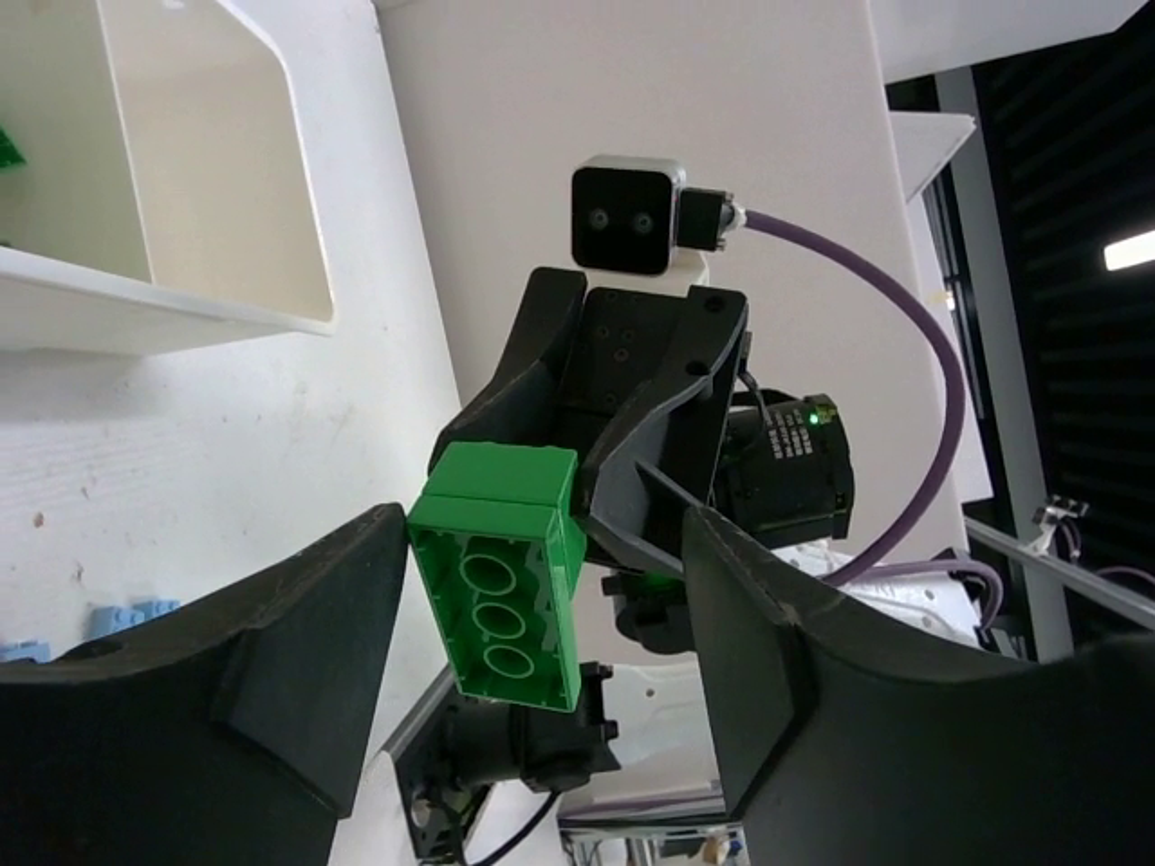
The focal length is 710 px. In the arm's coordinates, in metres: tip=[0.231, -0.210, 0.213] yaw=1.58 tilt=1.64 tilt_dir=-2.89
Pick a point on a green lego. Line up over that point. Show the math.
Green lego: pixel (498, 545)
Going straight down, the gripper lands at: (441, 543)
Error right in the image: about 0.000 m
Error up in the image: about -0.004 m
Image right, in the arm's axes = (cos(yaw), sin(yaw)) = (cos(1.58), sin(1.58)) = (-0.009, 1.000)
Image up, in the arm's axes = (-sin(yaw), cos(yaw)) = (-1.000, -0.009)
Move = error right * image right + error up * image up = 0.000 * (-0.009, 1.000) + (-0.004) * (-1.000, -0.009) = (0.004, 0.000) m
Target = tip + move = (0.231, -0.210) + (0.004, 0.000) = (0.235, -0.210) m
Length of the move = sqrt(0.004^2 + 0.000^2) = 0.004 m
Lined up before moving (within 0.02 m)? 0.004 < 0.02, so yes
